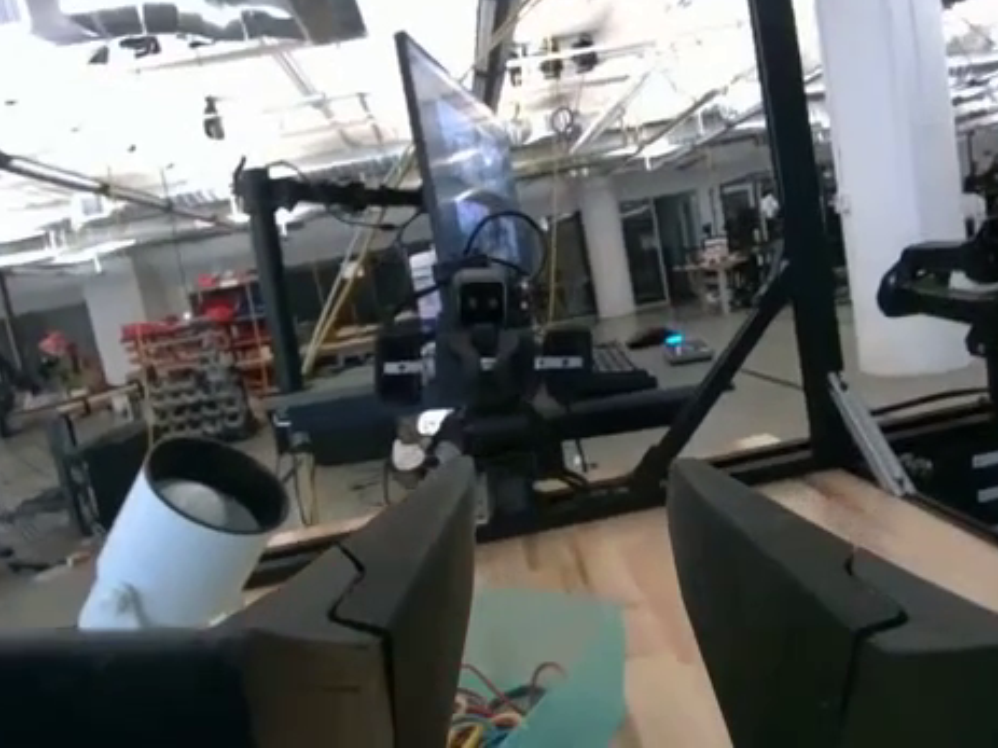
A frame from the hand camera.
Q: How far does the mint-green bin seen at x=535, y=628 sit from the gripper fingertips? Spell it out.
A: fourteen inches
